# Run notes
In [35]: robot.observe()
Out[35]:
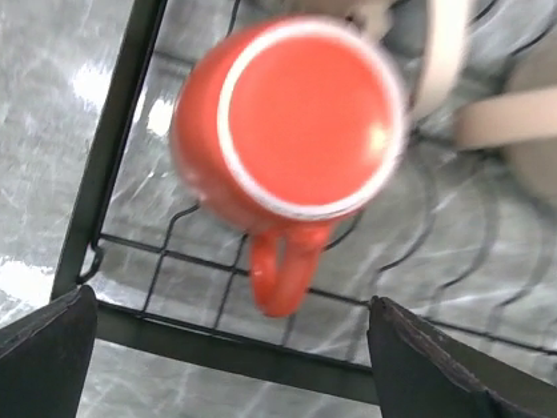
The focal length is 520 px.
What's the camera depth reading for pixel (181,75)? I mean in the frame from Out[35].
27.0 cm.
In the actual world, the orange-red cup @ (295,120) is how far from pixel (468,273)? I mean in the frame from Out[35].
19.1 cm.
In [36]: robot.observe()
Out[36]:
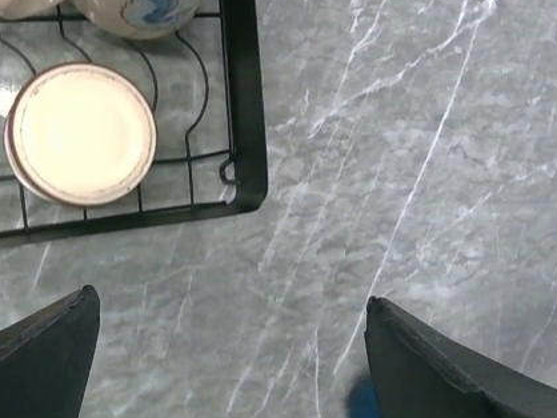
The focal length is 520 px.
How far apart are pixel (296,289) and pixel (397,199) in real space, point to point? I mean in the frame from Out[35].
12.2 cm.
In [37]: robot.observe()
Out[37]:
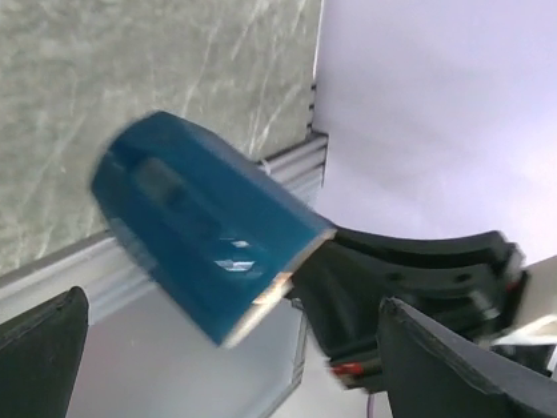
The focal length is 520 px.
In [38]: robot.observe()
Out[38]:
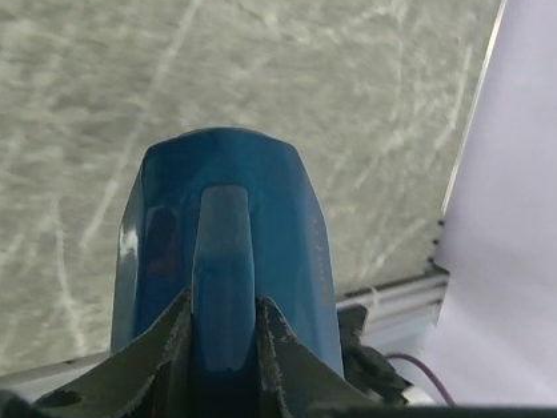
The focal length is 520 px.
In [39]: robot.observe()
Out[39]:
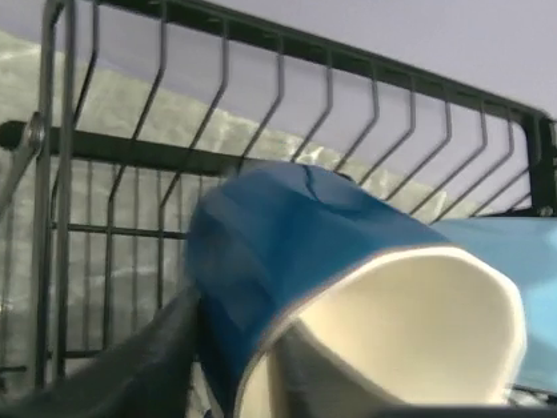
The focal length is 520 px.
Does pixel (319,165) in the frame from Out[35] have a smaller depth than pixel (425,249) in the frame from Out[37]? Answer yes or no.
Yes.
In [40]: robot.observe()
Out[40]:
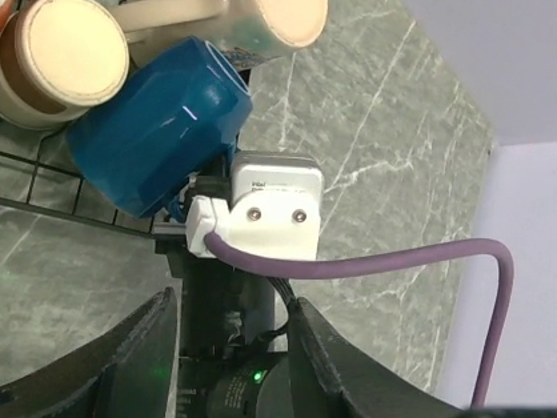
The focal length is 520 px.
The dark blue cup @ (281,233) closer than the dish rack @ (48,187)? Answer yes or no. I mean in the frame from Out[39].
Yes.
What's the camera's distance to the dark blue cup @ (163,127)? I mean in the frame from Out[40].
32.2 cm.
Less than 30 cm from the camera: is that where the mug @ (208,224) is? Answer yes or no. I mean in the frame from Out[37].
Yes.
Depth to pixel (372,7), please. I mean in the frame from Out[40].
70.8 cm.
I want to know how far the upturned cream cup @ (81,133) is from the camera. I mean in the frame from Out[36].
23.7 cm.
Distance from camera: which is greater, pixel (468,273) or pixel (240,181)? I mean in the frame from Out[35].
Pixel (468,273).
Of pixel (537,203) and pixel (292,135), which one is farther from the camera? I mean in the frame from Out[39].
Pixel (292,135).
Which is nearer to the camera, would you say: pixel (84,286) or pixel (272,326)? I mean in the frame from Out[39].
Pixel (272,326).
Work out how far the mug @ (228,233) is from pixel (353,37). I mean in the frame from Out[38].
41.7 cm.
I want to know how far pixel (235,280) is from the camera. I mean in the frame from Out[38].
13.2 cm.
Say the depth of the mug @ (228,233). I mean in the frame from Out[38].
14.4 cm.
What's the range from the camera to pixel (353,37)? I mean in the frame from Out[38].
51.4 cm.
